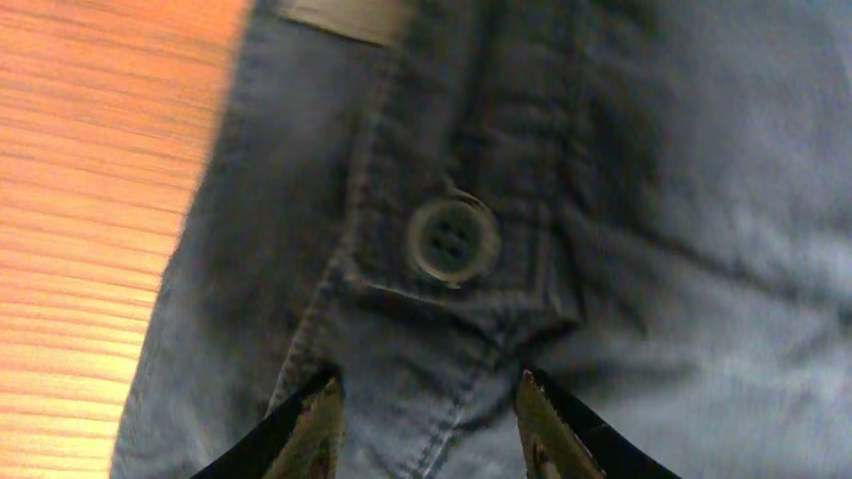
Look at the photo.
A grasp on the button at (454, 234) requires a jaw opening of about 0.021 m.
